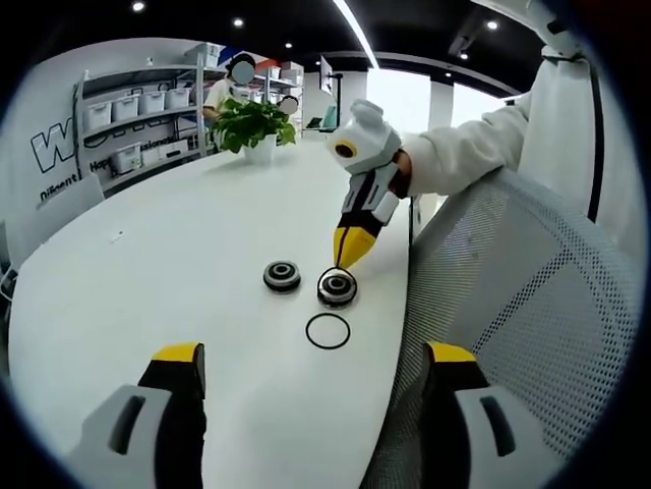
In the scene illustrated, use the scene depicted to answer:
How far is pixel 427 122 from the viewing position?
173.48 inches

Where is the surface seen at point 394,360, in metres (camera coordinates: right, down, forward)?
(0.068, 0.104, 0.174)

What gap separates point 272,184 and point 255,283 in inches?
15.77

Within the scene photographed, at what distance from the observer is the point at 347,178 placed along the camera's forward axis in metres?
0.655

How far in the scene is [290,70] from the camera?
3.399 m

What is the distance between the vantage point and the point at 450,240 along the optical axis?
26.8 cm

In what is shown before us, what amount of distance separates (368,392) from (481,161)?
0.303 metres

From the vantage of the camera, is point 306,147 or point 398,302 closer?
point 398,302

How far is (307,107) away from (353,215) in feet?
19.882

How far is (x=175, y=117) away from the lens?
6.369ft

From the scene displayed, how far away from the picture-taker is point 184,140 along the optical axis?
2.024 metres

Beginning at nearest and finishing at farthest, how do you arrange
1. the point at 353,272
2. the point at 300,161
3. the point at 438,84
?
the point at 353,272 → the point at 300,161 → the point at 438,84

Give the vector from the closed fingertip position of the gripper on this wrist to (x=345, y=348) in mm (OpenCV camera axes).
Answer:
(19, 36, 70)

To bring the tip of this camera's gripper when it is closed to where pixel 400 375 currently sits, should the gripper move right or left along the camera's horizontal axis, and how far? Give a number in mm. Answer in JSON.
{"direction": "right", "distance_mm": 77}

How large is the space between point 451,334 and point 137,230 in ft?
1.943

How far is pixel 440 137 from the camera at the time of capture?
23.5 centimetres

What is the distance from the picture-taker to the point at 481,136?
205 millimetres

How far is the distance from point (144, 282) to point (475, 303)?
0.416 metres

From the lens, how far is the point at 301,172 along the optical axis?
0.702 metres

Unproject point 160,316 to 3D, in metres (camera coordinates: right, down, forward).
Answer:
(-0.191, 0.080, 0.192)

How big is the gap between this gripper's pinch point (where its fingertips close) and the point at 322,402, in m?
0.070

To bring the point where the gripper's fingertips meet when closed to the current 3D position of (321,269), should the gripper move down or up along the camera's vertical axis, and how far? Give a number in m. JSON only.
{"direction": "up", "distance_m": 0.031}

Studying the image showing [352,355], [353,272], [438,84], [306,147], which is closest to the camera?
[352,355]

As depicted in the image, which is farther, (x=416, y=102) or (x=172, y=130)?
(x=416, y=102)

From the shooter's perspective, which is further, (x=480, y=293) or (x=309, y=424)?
(x=480, y=293)

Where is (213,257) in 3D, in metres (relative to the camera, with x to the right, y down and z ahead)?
(-0.162, 0.013, 0.293)

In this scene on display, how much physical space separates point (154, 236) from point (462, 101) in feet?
21.367
